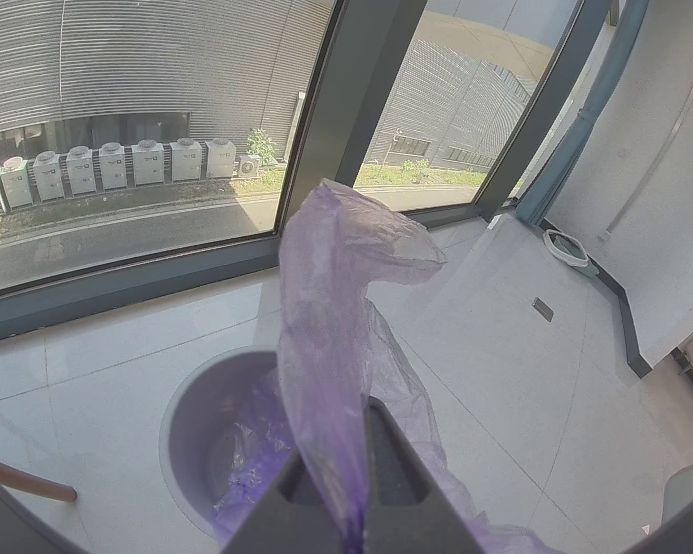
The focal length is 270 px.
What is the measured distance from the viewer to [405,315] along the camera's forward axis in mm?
805

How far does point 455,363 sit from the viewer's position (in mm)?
732

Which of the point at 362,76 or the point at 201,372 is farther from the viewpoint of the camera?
the point at 362,76

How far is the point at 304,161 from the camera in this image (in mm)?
622

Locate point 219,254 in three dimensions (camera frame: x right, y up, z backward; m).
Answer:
(-0.323, 0.055, -0.657)

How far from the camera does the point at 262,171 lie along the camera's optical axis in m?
0.63

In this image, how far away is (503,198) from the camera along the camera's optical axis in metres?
1.59

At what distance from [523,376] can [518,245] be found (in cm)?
113.0

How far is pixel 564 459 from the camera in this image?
22.79 inches

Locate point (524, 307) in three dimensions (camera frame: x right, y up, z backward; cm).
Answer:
(78.4, -14.3, -108.1)

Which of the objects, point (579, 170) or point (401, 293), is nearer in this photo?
point (401, 293)

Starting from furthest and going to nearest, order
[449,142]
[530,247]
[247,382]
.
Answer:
[530,247], [449,142], [247,382]

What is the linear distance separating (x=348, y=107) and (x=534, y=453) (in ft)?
3.15

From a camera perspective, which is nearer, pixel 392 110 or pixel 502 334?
pixel 392 110

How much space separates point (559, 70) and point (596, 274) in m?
1.66

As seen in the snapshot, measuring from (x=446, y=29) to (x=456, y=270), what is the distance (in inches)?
34.75

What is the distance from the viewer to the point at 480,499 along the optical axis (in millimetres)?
466

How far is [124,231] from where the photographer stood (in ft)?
1.64

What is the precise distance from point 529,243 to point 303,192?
1817 mm

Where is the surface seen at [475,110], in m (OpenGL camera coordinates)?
(0.570, 0.724, -1.014)

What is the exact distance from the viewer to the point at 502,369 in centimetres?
76.8

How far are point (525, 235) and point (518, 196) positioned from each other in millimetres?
463

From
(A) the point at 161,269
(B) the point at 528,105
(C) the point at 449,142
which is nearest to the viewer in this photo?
(A) the point at 161,269
